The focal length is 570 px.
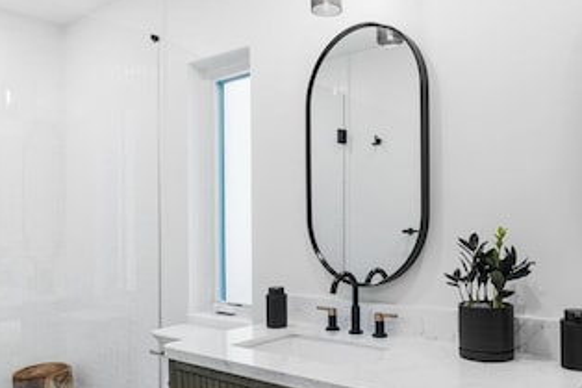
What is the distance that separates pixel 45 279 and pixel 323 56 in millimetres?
1917

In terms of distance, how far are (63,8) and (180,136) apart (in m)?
1.11

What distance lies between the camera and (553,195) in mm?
1584

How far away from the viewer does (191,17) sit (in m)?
2.83

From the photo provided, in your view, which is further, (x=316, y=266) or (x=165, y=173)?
(x=165, y=173)

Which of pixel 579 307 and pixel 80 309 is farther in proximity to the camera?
pixel 80 309

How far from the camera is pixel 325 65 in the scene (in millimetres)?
2194

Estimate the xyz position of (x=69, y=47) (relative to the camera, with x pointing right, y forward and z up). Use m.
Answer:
(-1.23, 3.43, 0.82)

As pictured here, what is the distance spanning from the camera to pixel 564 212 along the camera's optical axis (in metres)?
1.56

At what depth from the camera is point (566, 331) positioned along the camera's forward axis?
142 centimetres

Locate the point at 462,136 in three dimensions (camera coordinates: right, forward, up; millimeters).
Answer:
(551, 1791, 182)

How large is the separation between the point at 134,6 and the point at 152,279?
1445 mm

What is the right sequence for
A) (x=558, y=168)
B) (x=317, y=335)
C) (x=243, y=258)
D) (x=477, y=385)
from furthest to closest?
(x=243, y=258) → (x=317, y=335) → (x=558, y=168) → (x=477, y=385)

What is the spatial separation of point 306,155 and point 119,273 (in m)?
1.36

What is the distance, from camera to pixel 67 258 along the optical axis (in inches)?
124

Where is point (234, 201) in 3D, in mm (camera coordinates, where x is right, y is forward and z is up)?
(-265, 2835, -41)

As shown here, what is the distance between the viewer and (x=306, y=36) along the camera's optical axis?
2285 millimetres

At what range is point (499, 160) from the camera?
170 centimetres

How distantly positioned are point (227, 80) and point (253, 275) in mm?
1002

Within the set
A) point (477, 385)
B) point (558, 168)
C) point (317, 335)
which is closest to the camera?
point (477, 385)

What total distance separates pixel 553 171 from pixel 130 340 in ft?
7.34

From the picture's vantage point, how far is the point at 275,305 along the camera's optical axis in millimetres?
2166
